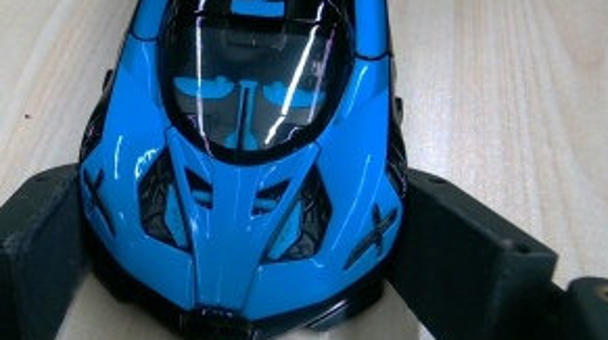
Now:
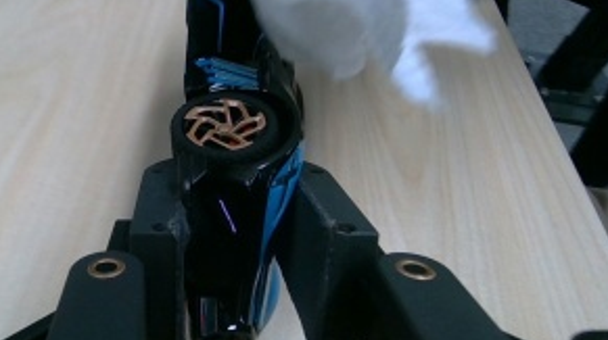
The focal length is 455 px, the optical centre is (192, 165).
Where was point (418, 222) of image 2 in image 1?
[595, 120]
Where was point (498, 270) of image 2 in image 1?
out of view
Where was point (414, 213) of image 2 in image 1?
[589, 109]
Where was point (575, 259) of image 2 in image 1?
out of view
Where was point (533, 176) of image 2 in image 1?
out of view
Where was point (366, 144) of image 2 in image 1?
[521, 15]
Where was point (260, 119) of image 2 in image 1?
moved
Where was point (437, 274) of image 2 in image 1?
on the gripper
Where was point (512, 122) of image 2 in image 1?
out of view
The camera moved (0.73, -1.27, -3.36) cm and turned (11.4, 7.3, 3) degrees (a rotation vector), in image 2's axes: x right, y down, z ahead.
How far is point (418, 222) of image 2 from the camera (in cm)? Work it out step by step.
Same point in image 1: (595, 120)
Lens distortion: small
Without the rotation = (595, 120) rotated by (-11.4, -7.3, -3) degrees = (500, 193)
Shift in x = 500 - 418 = 82 px
Pixels from centre = 500 - 192 = 308 px
Depth = (focal length × move right - pixels from centre × move ahead) / shift = (455 × 0.73 - 308 × (-3.36)) / 82 = (332.15 - (-1034.88)) / 82 = 1367.03 / 82 = 16.7 cm
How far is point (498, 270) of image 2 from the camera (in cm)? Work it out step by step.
Same point in image 1: out of view, so can't triangulate
Depth by eye ≈ 15.4 cm
